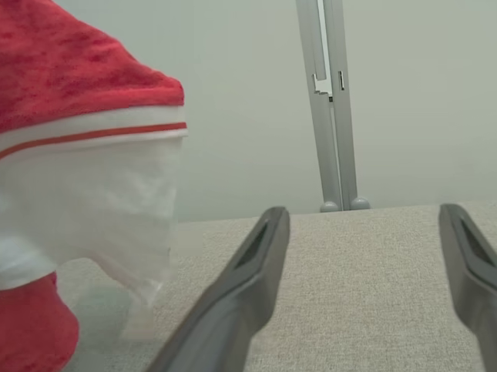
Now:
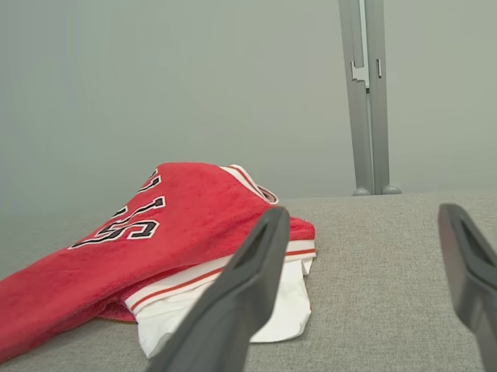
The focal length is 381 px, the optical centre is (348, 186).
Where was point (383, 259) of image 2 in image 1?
[341, 284]
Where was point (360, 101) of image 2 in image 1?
[323, 114]
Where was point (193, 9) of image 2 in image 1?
[146, 22]
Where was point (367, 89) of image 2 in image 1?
[331, 101]
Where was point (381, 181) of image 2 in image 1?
[348, 194]
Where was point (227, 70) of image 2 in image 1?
[185, 84]
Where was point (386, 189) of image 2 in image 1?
[354, 202]
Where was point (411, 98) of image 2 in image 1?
[375, 110]
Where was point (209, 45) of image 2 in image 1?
[165, 58]
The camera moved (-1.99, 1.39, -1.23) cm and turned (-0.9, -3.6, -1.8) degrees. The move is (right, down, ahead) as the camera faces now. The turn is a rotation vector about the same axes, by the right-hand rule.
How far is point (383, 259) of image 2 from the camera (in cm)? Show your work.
Match in image 1: (341, 284)
Lens distortion: small
Corrected for the turn = (341, 284) rotated by (0.9, 3.6, 1.8) degrees = (362, 278)
Parallax in x = 362 - 383 = -21 px
Pixels from centre = 362 - 348 = 14 px
Depth = (focal length * move right - pixels from centre * move ahead) / parallax = (381 * (-1.99) - 14 * (-1.23)) / (-21) = (-758.19 - (-17.22)) / (-21) = -740.97 / (-21) = 35.3 cm
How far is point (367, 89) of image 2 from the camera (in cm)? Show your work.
Match in image 1: (331, 101)
Lens distortion: small
Corrected for the turn = (331, 101) rotated by (0.9, 3.6, 1.8) degrees = (358, 95)
Parallax in x = 358 - 367 = -9 px, too small to triangulate
Estimated depth ~ 73.9 cm
